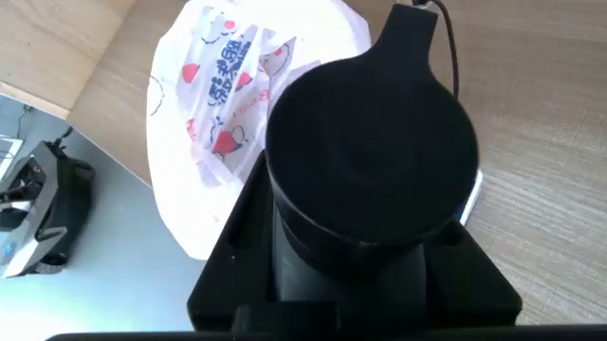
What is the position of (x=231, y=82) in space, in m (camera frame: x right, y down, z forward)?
(-0.092, -0.117, 0.410)

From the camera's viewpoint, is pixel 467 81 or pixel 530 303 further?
pixel 467 81

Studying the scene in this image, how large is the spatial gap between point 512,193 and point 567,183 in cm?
4.2

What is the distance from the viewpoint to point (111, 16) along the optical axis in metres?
0.633

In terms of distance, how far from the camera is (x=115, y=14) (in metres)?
0.638

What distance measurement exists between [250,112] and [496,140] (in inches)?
11.43

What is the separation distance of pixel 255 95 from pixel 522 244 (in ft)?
1.121

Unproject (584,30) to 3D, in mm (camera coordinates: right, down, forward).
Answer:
(271, -134, 292)

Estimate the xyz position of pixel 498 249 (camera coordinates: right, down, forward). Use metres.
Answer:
(0.176, 0.070, 0.273)

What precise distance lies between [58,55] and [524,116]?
2.517 feet

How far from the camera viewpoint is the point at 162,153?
34.4cm

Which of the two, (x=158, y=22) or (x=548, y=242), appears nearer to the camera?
(x=548, y=242)

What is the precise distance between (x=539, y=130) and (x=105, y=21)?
76.3cm

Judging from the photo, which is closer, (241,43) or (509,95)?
(509,95)

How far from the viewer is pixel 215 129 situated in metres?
0.418

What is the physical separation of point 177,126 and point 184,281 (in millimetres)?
1029

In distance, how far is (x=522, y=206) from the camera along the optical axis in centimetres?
27.5

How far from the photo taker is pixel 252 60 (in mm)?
411

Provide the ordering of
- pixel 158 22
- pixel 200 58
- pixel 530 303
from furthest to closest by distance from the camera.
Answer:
pixel 158 22 → pixel 200 58 → pixel 530 303

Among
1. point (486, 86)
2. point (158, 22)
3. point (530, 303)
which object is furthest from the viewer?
point (158, 22)

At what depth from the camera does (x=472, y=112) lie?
1.033 feet

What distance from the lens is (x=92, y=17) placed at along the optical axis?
61.1 cm

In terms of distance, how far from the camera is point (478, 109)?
0.312 metres
